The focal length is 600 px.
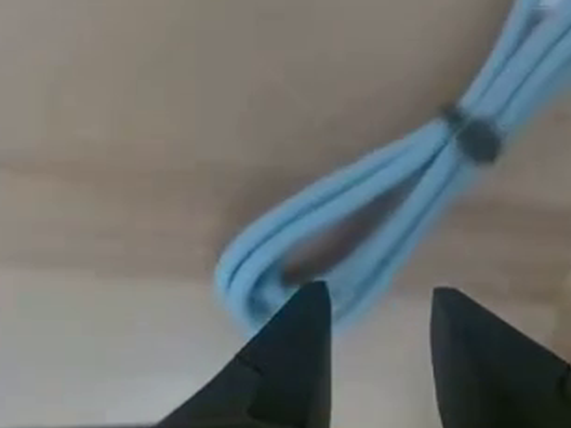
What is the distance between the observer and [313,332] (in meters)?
0.077

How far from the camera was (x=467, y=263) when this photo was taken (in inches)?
5.61

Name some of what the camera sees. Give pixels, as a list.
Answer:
- coiled light-blue cable (465, 151)

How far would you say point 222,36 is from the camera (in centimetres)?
11.1

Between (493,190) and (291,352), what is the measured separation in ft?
0.264

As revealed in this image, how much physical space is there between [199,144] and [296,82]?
0.022m

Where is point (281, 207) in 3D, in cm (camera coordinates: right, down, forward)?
(0.0, -0.1, 12.4)

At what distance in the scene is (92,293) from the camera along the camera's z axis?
13.4 cm

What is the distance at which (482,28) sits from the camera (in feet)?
0.379

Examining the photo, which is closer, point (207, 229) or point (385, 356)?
point (207, 229)

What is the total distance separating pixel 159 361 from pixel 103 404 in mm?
18

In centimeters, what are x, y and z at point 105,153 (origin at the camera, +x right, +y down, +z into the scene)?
(-3.4, -1.2, 12.0)

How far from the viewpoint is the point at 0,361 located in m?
0.140

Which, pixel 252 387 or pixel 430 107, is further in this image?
pixel 430 107

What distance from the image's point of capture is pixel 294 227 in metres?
0.124

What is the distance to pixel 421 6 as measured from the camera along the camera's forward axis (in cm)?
11.2

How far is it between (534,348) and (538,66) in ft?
0.195
